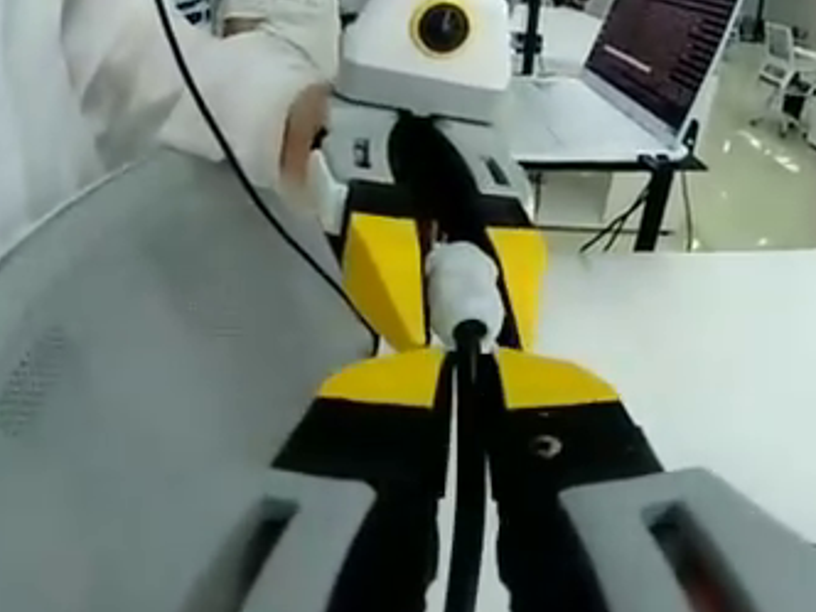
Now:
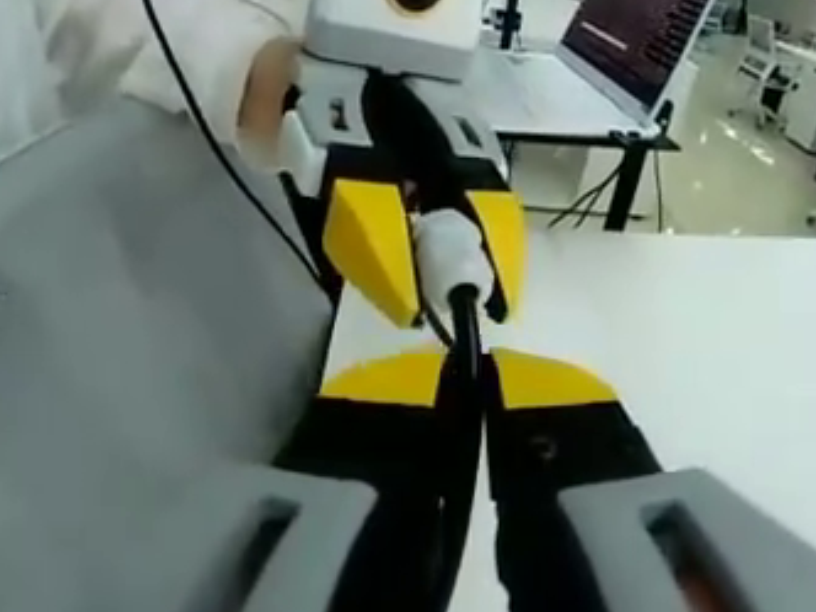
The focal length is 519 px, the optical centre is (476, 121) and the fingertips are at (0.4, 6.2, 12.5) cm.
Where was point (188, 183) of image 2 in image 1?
[227, 228]
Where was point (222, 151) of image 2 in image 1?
[259, 196]
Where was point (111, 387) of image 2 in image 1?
[161, 429]
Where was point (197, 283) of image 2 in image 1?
[242, 325]
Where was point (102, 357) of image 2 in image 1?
[151, 402]
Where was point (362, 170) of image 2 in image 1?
[381, 206]
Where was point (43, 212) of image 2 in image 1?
[90, 266]
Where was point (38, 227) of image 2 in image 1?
[86, 281]
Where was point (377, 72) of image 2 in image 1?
[407, 114]
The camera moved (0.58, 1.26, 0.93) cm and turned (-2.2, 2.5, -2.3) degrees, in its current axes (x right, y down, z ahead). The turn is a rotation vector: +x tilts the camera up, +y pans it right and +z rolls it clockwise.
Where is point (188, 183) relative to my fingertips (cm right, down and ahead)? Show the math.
Same point in image 1: (227, 228)
Lens distortion: too large to triangulate
Depth ≈ 29.6 cm
Right of the camera ≈ -18.6 cm
Down from the camera ≈ 4.0 cm
Offset = (right, down, depth) - fingertips = (-18.6, 4.0, 29.6) - (0.4, 6.2, 12.5) = (-19.0, -2.2, 17.1) cm
Between the fingers? no
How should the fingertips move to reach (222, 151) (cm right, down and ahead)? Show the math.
Same point in image 1: (259, 196)
Lens distortion: too large to triangulate
Depth ≈ 30.0 cm
Right of the camera ≈ -16.1 cm
Down from the camera ≈ 1.9 cm
Offset = (right, down, depth) - fingertips = (-16.1, 1.9, 30.0) - (0.4, 6.2, 12.5) = (-16.5, -4.3, 17.5) cm
Between the fingers? no
